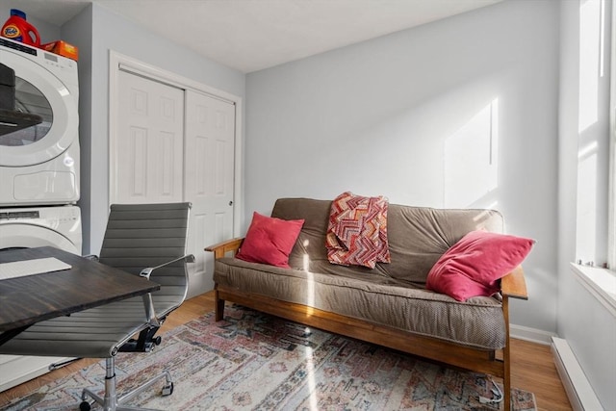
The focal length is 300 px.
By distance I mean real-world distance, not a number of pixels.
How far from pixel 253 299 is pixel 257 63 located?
242 centimetres

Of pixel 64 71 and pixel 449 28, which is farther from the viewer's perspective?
pixel 449 28

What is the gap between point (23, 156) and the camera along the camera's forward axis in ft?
5.77

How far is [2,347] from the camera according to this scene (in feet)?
3.49

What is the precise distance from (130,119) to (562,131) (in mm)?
3178

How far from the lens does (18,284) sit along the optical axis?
0.97m

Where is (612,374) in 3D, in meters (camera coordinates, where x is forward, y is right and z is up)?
(1.20, 1.22, -0.68)

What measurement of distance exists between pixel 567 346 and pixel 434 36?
92.7 inches

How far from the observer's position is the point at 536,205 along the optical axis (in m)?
2.09

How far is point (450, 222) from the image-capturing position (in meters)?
2.15

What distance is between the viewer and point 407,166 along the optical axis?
100.0 inches

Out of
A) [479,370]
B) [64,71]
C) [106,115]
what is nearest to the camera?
[479,370]

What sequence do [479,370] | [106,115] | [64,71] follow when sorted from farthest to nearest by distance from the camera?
[106,115] > [64,71] > [479,370]

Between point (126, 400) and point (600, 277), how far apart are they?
2.32 meters

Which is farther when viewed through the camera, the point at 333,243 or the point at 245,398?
the point at 333,243

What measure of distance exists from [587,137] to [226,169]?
9.80ft

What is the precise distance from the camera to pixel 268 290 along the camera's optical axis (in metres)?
2.12

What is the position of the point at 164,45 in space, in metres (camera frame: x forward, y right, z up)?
(2.67, -1.28, 1.42)

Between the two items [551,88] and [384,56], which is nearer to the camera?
[551,88]

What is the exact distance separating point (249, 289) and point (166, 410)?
0.87m

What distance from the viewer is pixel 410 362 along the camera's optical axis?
6.23ft

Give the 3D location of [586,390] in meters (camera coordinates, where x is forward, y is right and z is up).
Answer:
(1.42, 1.32, -0.88)

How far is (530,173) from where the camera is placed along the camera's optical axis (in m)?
2.10
